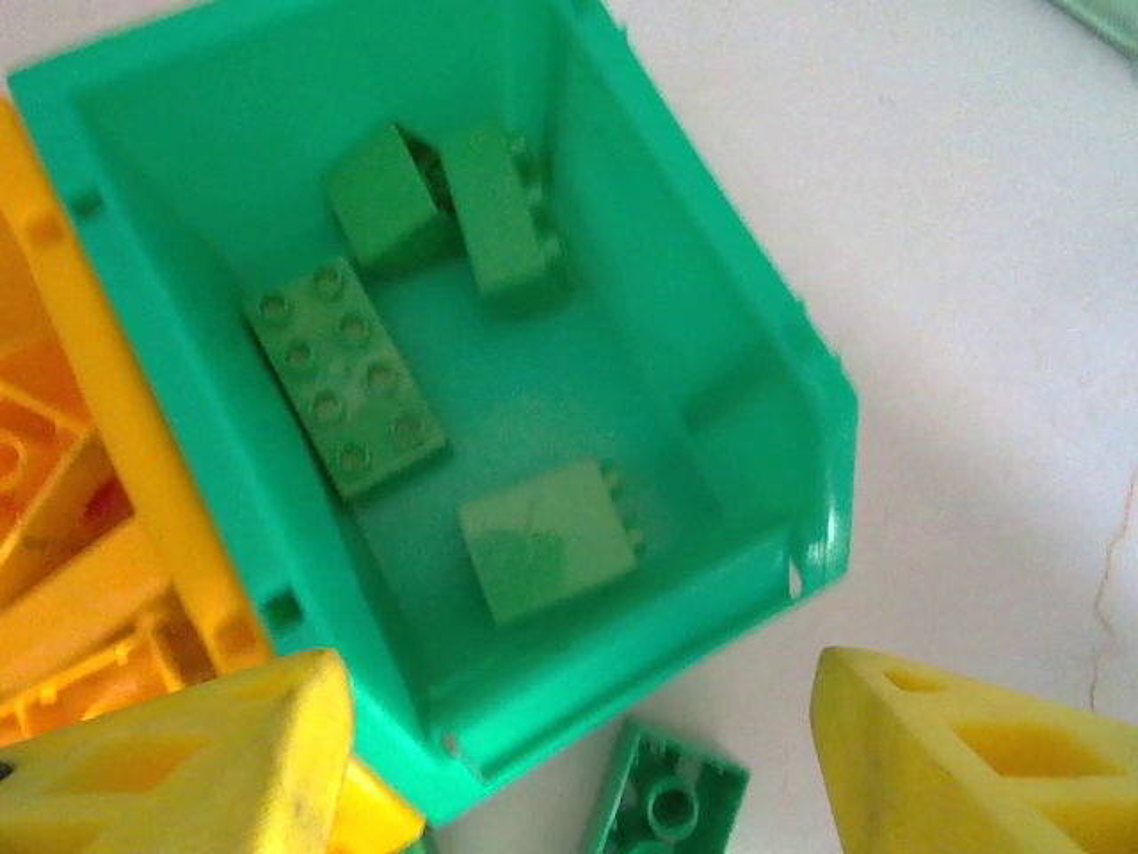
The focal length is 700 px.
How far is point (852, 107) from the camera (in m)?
0.244
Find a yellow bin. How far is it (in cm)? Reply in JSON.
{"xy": [98, 381], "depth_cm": 13.1}
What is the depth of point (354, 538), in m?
0.186
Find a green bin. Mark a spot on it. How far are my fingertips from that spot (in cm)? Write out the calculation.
Where the fingertips would meet: at (581, 686), depth ≈ 9.4 cm
Green bin: at (756, 347), depth ≈ 15.0 cm
Forward = object depth − fingertip depth = 15.0 − 9.4 = 5.6 cm
Right of the fingertips ≈ 3.9 cm
Down from the fingertips ≈ -5.2 cm
Distance = √(forward² + right² + down²) = √(5.6² + 3.9² + (-5.2)²) = 8.6 cm
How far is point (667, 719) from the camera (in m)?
0.201
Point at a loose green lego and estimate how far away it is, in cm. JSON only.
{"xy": [674, 806], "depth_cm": 17.7}
